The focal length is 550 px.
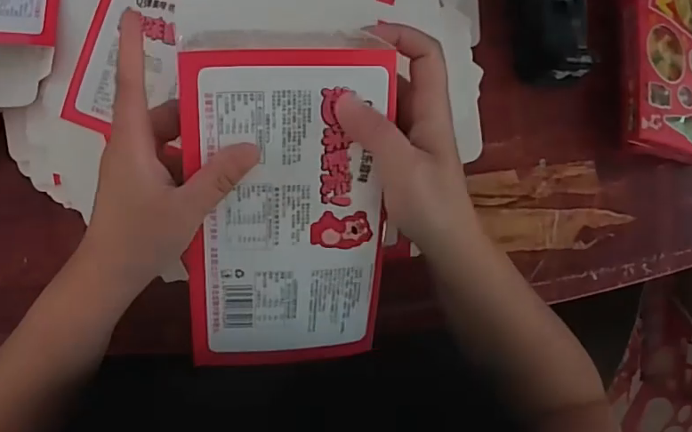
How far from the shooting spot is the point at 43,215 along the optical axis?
41.9 cm

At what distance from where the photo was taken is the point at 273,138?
306 mm

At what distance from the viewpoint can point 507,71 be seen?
0.49 metres

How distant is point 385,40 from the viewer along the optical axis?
0.30m

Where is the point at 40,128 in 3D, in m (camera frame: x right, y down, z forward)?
(-0.236, -0.066, 0.372)

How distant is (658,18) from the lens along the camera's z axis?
0.46 m

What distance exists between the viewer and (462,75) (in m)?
0.41

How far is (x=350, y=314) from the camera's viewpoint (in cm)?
36.1

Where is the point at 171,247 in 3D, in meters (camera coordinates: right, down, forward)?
(-0.097, 0.018, 0.297)

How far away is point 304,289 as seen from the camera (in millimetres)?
343

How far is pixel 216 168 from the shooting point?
0.951ft
